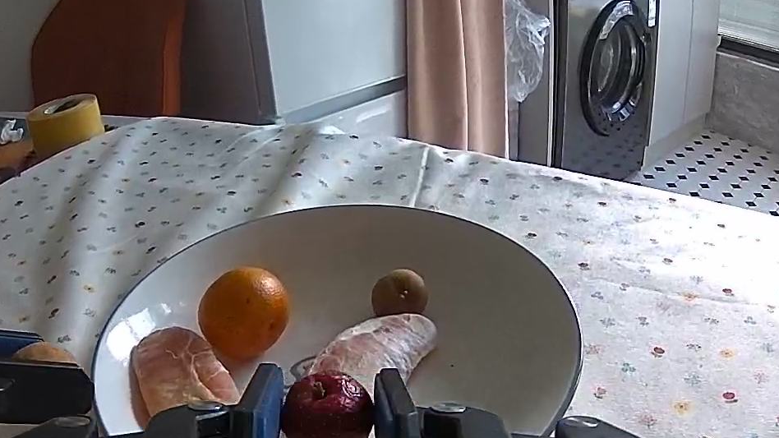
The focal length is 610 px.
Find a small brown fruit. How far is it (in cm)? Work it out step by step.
Location: (398, 293)
Endpoints: (371, 294), (427, 290)
Size in the image = √((427 - 371)² + (294 - 290)²) = 56 px
Actual size ≈ 2.7 cm
Depth = focal length · actual size / size in the image = 610 · 2.7 / 56 = 29.4 cm
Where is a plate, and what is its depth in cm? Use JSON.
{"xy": [545, 315], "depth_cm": 25.6}
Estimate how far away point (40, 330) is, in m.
0.323
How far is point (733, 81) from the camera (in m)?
2.161
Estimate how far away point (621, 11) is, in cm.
162.3
